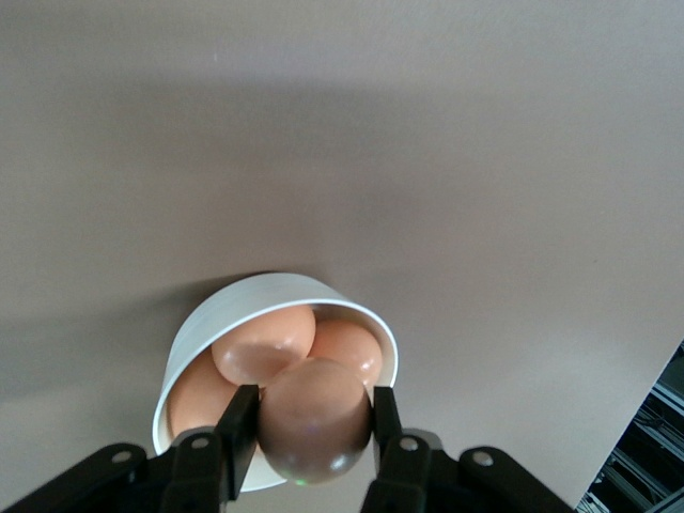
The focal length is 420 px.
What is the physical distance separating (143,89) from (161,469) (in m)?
0.127

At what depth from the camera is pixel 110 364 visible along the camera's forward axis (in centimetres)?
19.3

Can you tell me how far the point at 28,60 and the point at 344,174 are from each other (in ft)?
0.410

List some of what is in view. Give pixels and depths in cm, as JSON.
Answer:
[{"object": "round white bowl", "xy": [214, 321], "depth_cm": 17.1}, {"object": "brown egg", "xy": [315, 422], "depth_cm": 13.2}]

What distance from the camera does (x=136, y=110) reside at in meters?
0.151

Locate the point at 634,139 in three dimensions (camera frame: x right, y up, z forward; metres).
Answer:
(0.204, 0.084, 0.288)

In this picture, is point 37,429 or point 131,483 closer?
point 131,483

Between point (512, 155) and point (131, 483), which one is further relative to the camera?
point (512, 155)

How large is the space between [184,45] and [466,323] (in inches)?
9.68

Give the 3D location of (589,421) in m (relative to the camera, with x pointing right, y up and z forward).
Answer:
(0.311, -0.208, 0.520)

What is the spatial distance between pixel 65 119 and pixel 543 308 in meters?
0.338

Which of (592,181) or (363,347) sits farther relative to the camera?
(592,181)

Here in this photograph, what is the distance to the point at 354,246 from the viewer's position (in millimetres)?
223

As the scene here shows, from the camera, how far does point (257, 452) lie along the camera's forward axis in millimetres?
205

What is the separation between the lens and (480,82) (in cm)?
21.1

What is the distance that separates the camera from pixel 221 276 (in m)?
0.197

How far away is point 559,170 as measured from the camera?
26.8cm

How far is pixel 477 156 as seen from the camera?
23.2 centimetres
